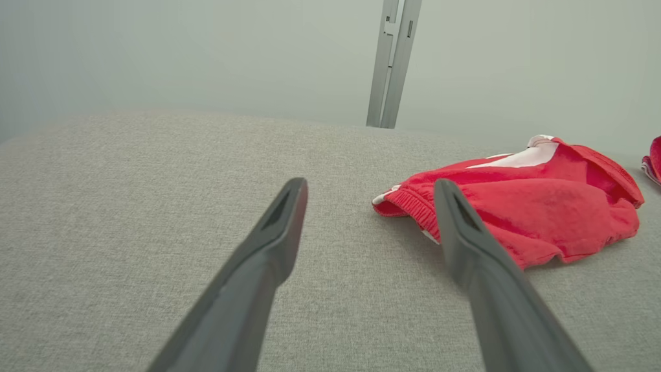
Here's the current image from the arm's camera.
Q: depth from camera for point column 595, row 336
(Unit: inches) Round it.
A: 8 inches
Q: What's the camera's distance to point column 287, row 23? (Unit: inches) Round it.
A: 27 inches
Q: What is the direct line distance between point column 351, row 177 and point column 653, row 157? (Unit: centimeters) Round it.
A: 46 centimeters
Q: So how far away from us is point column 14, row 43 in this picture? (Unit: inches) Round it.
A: 28 inches
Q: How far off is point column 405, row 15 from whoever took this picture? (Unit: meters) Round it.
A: 0.66 meters
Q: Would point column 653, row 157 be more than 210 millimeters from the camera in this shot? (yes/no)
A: yes
